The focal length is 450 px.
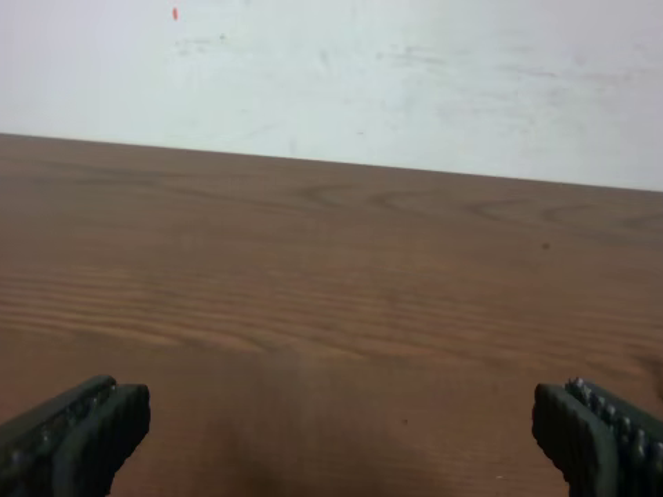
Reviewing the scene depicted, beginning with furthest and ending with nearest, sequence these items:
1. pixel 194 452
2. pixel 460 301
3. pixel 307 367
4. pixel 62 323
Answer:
pixel 460 301, pixel 62 323, pixel 307 367, pixel 194 452

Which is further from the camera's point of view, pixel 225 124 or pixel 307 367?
pixel 225 124

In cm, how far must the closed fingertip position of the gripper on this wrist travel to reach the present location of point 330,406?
20.5

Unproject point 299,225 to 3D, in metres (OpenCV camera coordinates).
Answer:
(-0.034, -0.024, 0.471)

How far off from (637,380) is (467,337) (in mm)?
123

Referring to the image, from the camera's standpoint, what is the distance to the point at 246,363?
1.028 feet

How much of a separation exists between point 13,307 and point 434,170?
0.49m

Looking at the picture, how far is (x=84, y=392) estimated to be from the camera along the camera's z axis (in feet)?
0.27

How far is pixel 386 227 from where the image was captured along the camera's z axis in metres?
0.48

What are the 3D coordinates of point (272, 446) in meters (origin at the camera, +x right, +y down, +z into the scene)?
(-0.034, 0.116, 0.263)

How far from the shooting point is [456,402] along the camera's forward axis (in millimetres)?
294

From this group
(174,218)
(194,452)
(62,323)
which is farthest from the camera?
(174,218)

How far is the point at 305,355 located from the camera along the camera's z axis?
323 mm

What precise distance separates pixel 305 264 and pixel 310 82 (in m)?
0.26

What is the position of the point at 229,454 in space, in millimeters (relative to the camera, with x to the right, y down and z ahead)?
(-58, 118, 257)

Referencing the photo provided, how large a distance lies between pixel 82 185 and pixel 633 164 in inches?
27.55

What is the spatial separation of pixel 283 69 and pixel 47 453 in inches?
21.06

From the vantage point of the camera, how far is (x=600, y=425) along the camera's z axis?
0.244 feet

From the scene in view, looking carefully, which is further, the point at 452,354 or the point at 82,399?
the point at 452,354

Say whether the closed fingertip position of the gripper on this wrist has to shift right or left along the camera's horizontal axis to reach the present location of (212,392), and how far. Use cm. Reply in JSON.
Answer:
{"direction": "left", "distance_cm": 7.9}

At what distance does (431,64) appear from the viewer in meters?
0.53

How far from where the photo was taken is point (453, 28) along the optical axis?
0.51 metres

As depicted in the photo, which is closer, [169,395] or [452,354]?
[169,395]

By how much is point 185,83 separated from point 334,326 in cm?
37.9

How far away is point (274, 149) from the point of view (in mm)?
597

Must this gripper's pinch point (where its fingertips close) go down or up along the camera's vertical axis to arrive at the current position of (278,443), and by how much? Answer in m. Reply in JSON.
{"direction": "down", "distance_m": 0.082}

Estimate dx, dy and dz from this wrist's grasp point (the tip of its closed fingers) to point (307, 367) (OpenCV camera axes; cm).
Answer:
(-1.9, 5.0, 21.8)
